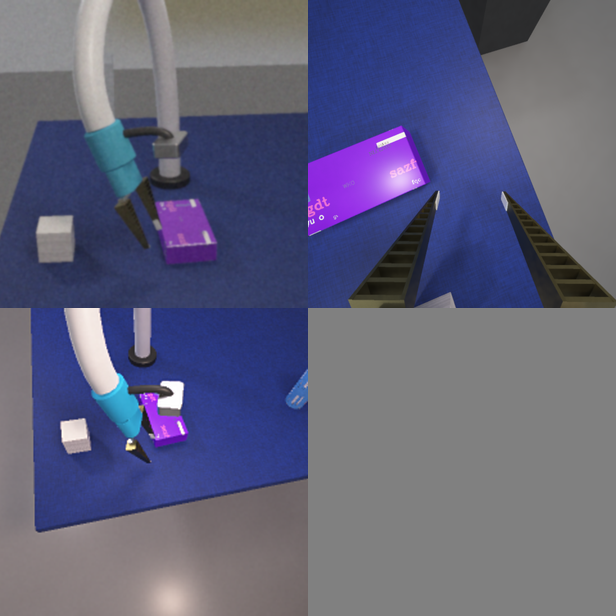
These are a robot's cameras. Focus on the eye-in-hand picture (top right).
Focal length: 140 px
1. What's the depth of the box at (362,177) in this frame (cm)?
18.4 centimeters
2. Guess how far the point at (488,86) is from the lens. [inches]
9.6 inches
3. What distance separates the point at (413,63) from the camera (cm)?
24.3 centimeters
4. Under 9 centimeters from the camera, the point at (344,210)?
No
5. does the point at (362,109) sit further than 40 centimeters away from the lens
No
